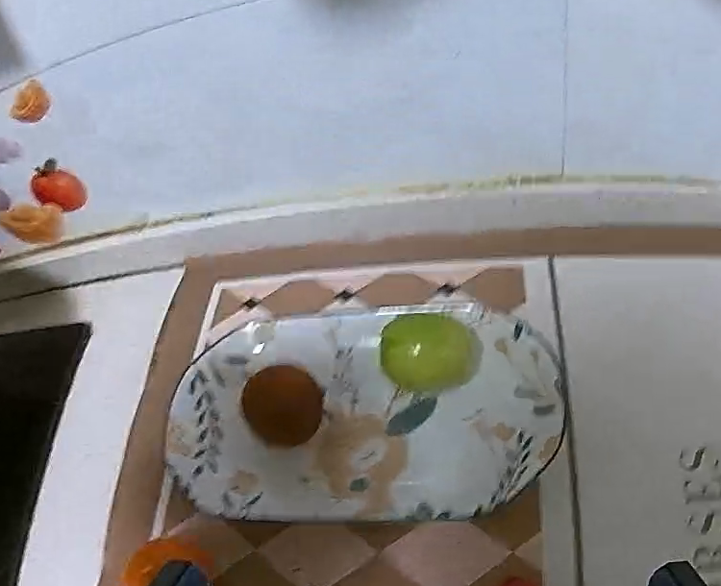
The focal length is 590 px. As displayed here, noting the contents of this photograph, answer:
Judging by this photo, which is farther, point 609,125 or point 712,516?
point 609,125

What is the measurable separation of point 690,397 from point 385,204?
0.929ft

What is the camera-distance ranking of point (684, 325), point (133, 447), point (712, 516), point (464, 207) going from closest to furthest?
point (712, 516)
point (684, 325)
point (133, 447)
point (464, 207)

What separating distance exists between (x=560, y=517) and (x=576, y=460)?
0.134 feet

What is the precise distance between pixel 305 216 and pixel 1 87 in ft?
0.978

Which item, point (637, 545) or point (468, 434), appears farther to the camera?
point (468, 434)

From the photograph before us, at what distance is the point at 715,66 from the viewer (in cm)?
35.6

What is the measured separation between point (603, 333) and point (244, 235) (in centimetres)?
31.7

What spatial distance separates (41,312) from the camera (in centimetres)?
58.2

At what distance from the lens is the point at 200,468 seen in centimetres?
39.3

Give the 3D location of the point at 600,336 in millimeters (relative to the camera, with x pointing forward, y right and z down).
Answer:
(413, 175, 29)

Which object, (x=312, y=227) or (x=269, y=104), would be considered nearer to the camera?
(x=269, y=104)

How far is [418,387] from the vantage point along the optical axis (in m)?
0.373

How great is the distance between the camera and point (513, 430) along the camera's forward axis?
0.369 m

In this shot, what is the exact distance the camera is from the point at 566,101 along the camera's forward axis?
40.8 centimetres

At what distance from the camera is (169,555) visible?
0.329 metres

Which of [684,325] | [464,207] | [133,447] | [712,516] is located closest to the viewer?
[712,516]

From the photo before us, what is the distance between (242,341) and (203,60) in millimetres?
217

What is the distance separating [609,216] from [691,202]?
7.4 cm

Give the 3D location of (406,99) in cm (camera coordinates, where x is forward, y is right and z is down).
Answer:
(42.6, 3.1, -14.5)

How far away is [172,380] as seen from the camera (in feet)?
1.552

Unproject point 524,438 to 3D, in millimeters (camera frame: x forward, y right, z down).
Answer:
(361, 104, 91)

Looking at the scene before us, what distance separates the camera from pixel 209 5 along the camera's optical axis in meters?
0.372
